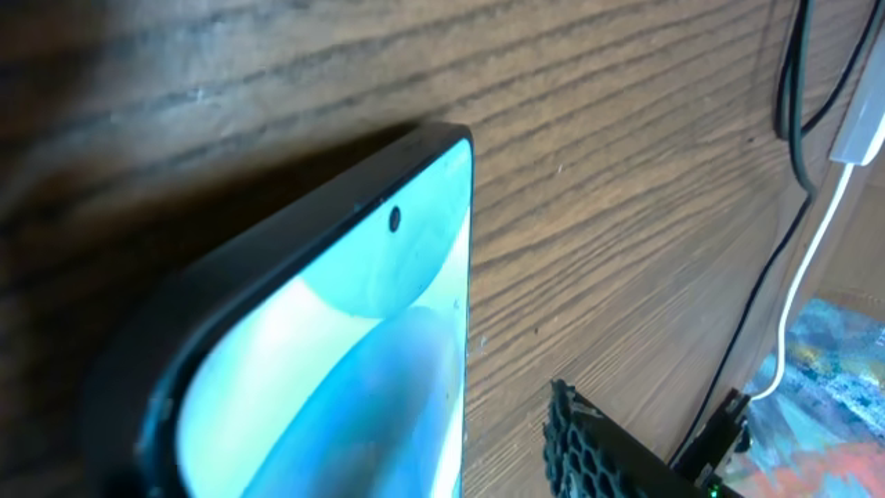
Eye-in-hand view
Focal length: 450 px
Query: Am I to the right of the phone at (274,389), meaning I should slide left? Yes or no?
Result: yes
